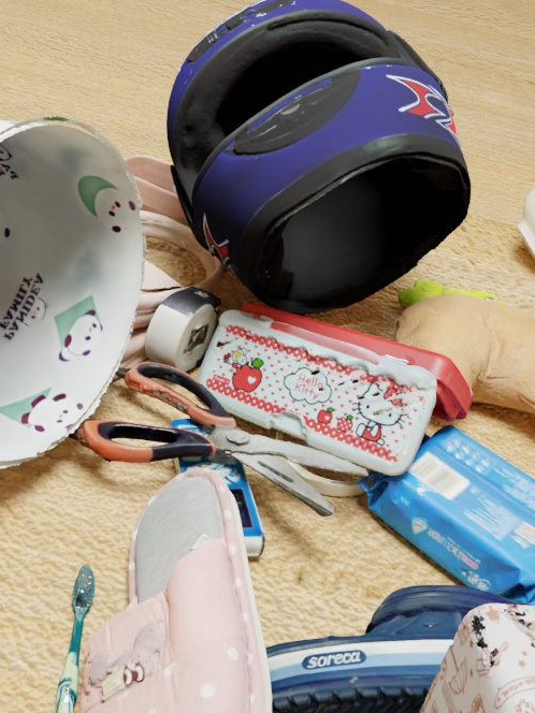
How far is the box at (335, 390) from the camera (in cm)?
76.8
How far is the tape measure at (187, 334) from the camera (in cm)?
81.3
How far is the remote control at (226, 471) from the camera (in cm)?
71.3
